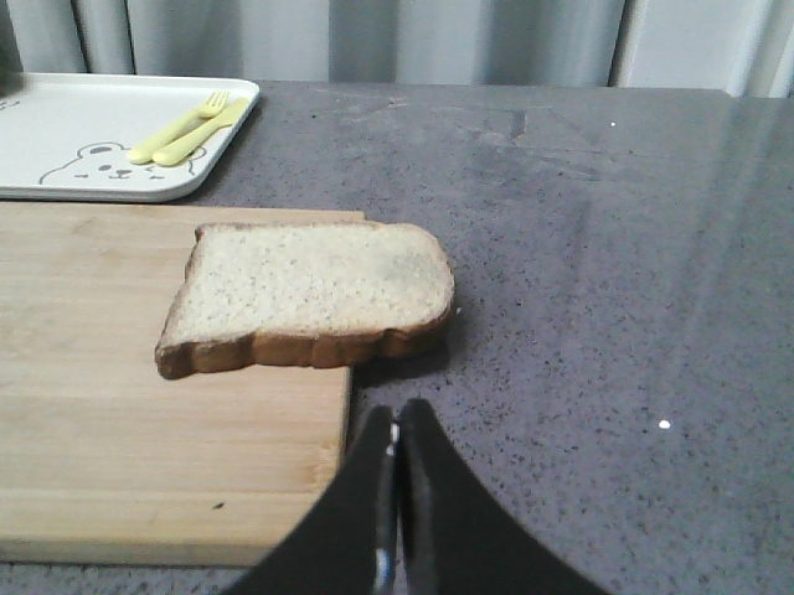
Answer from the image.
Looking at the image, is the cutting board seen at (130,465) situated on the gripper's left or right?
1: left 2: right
1: left
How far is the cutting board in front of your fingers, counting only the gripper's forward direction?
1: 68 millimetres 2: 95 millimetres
2: 95 millimetres
